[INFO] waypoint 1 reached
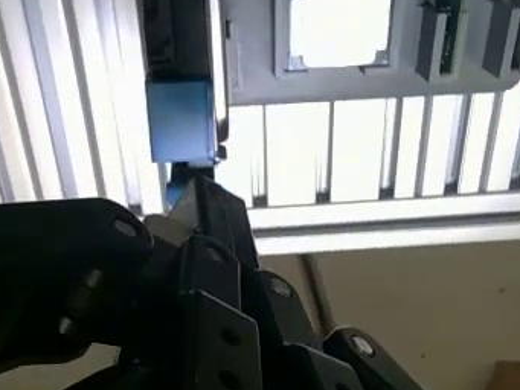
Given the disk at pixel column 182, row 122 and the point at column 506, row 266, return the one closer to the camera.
disk at pixel column 182, row 122
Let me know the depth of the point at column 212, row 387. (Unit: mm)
78
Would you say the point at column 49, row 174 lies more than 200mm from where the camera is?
Yes.
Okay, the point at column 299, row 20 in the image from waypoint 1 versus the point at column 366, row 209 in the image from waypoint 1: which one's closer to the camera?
point at column 299, row 20 in the image from waypoint 1
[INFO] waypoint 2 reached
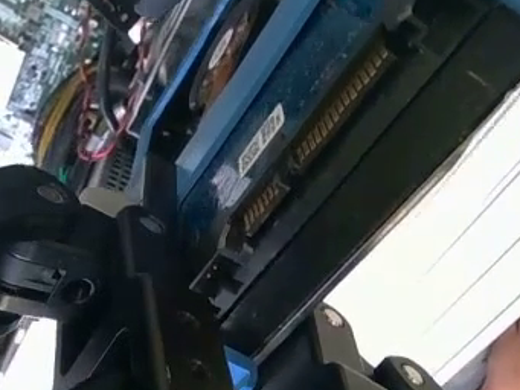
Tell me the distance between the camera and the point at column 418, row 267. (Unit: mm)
479
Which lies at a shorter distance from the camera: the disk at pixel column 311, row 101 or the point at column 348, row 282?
disk at pixel column 311, row 101
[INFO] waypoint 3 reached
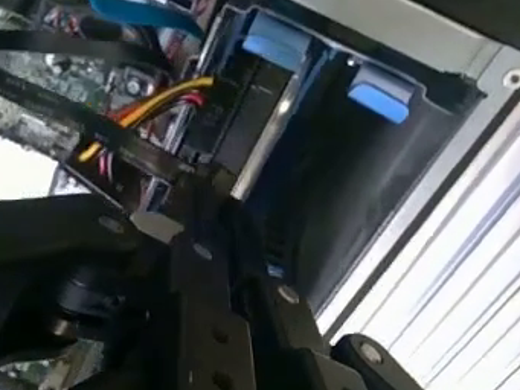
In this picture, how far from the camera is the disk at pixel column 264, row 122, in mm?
182
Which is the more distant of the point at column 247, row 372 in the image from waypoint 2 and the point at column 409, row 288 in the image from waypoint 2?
point at column 409, row 288 in the image from waypoint 2
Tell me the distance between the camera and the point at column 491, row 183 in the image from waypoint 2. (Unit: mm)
442
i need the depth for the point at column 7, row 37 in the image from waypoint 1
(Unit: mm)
324
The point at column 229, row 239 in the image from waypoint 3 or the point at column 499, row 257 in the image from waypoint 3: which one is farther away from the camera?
point at column 499, row 257 in the image from waypoint 3
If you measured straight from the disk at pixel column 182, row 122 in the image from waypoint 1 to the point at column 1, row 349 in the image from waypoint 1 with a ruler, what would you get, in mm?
111
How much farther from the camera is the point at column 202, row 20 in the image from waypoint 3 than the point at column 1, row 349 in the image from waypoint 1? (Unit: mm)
126
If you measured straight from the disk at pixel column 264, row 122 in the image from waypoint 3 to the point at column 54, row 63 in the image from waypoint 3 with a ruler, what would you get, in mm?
183
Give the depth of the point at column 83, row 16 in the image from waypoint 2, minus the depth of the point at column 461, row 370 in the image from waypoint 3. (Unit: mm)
-91
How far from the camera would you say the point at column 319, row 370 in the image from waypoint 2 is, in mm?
105
